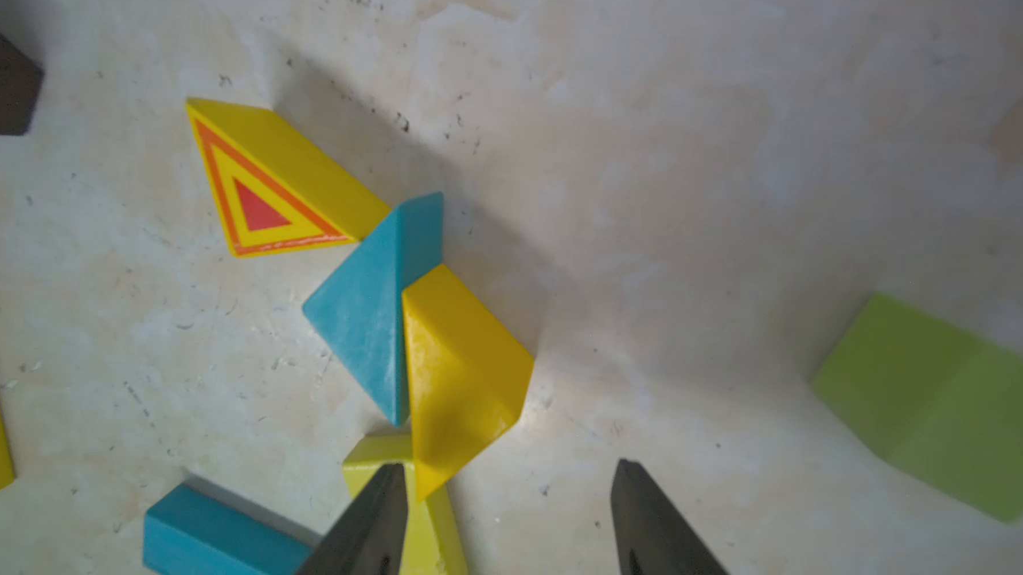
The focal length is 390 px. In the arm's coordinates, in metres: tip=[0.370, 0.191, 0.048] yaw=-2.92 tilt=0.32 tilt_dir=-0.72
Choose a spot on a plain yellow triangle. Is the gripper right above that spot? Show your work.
Plain yellow triangle: pixel (464, 376)
Spot straight below the gripper: (534, 395)
Gap right in the image ≈ -0.014 m
Gap up in the image ≈ 0.020 m
Image right, in the arm's axes = (cos(yaw), sin(yaw)) = (cos(-2.92), sin(-2.92)) = (-0.976, -0.220)
Image up, in the arm's axes = (-sin(yaw), cos(yaw)) = (0.220, -0.976)
Move = gap right * image right + gap up * image up = -0.014 * (-0.976, -0.220) + 0.020 * (0.220, -0.976) = (0.018, -0.016) m
Goal = tip + move = (0.370, 0.191) + (0.018, -0.016) = (0.388, 0.175) m
Length of the move = sqrt(0.018^2 + (-0.016)^2) = 0.024 m
Lined up (within 0.02 m)? 0.024 >= 0.02, so no
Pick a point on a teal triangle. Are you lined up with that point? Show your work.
Teal triangle: pixel (362, 315)
Spot straight below the gripper: (534, 395)
Gap right in the image ≈ -0.042 m
Gap up in the image ≈ 0.033 m
Image right, in the arm's axes = (cos(yaw), sin(yaw)) = (cos(-2.92), sin(-2.92)) = (-0.976, -0.220)
Image up, in the arm's axes = (-sin(yaw), cos(yaw)) = (0.220, -0.976)
Move = gap right * image right + gap up * image up = -0.042 * (-0.976, -0.220) + 0.033 * (0.220, -0.976) = (0.048, -0.023) m
Goal = tip + move = (0.370, 0.191) + (0.048, -0.023) = (0.418, 0.168) m
Length of the move = sqrt(0.048^2 + (-0.023)^2) = 0.053 m
Lined up (within 0.02 m)? 0.053 >= 0.02, so no
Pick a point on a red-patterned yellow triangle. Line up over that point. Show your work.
Red-patterned yellow triangle: pixel (266, 192)
Spot straight below the gripper: (534, 395)
Gap right in the image ≈ -0.069 m
Gap up in the image ≈ 0.062 m
Image right, in the arm's axes = (cos(yaw), sin(yaw)) = (cos(-2.92), sin(-2.92)) = (-0.976, -0.220)
Image up, in the arm's axes = (-sin(yaw), cos(yaw)) = (0.220, -0.976)
Move = gap right * image right + gap up * image up = -0.069 * (-0.976, -0.220) + 0.062 * (0.220, -0.976) = (0.081, -0.045) m
Goal = tip + move = (0.370, 0.191) + (0.081, -0.045) = (0.451, 0.146) m
Length of the move = sqrt(0.081^2 + (-0.045)^2) = 0.093 m
Lined up before the move (within 0.02 m)? 0.093 >= 0.02, so no
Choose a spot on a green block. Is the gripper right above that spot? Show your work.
Green block: pixel (945, 405)
Spot straight below the gripper: (534, 395)
Gap right in the image ≈ 0.088 m
Gap up in the image ≈ 0.025 m, ignoring height (the point only appears below the landing spot because of the viewpoint)
Image right, in the arm's axes = (cos(yaw), sin(yaw)) = (cos(-2.92), sin(-2.92)) = (-0.976, -0.220)
Image up, in the arm's axes = (-sin(yaw), cos(yaw)) = (0.220, -0.976)
Move = gap right * image right + gap up * image up = 0.088 * (-0.976, -0.220) + 0.025 * (0.220, -0.976) = (-0.080, -0.044) m
Goal = tip + move = (0.370, 0.191) + (-0.080, -0.044) = (0.290, 0.147) m
Length of the move = sqrt((-0.080)^2 + (-0.044)^2) = 0.091 m
Lined up (within 0.02 m)? 0.091 >= 0.02, so no
